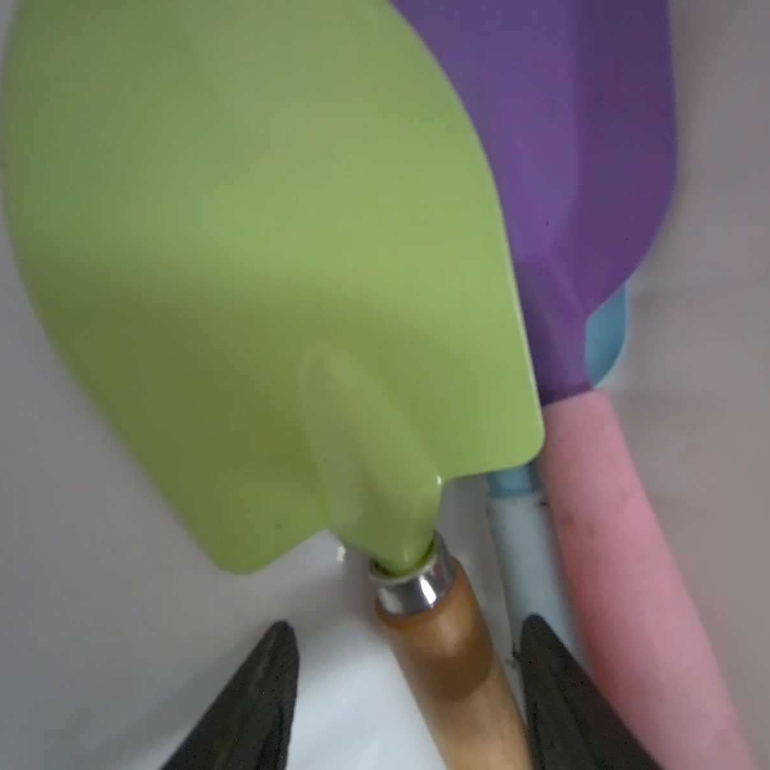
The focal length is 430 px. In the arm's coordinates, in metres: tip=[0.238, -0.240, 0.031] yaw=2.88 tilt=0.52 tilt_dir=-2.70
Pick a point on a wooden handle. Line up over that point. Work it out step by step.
Wooden handle: at (442, 643)
Spot straight below the gripper: (408, 637)
Error right in the picture ≈ 0.005 m
Error up in the picture ≈ 0.001 m
Picture right, in the arm's axes = (cos(yaw), sin(yaw)) = (cos(2.88), sin(2.88)) = (-0.966, 0.259)
Picture up, in the arm's axes = (-sin(yaw), cos(yaw)) = (-0.259, -0.966)
Move = error right × picture right + error up × picture up = 0.005 × (-0.966, 0.259) + 0.001 × (-0.259, -0.966) = (-0.005, 0.000) m
New position = tip + move = (0.238, -0.240) + (-0.005, 0.000) = (0.233, -0.240) m
Distance to move = √((-0.005)² + 0.000²) = 0.005 m
Already lined up (within 0.02 m)? 0.005 < 0.02, so yes
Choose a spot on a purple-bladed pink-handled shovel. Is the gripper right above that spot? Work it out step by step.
Purple-bladed pink-handled shovel: at (557, 70)
Spot straight below the gripper: (408, 637)
Error right in the picture ≈ 0.028 m
Error up in the picture ≈ 0.109 m
Picture right, in the arm's axes = (cos(yaw), sin(yaw)) = (cos(2.88), sin(2.88)) = (-0.966, 0.259)
Picture up, in the arm's axes = (-sin(yaw), cos(yaw)) = (-0.259, -0.966)
Move = error right × picture right + error up × picture up = 0.028 × (-0.966, 0.259) + 0.109 × (-0.259, -0.966) = (-0.055, -0.098) m
New position = tip + move = (0.238, -0.240) + (-0.055, -0.098) = (0.183, -0.338) m
Distance to move = √((-0.055)² + (-0.098)²) = 0.112 m
Lined up (within 0.02 m)? 0.112 ≥ 0.02, so no
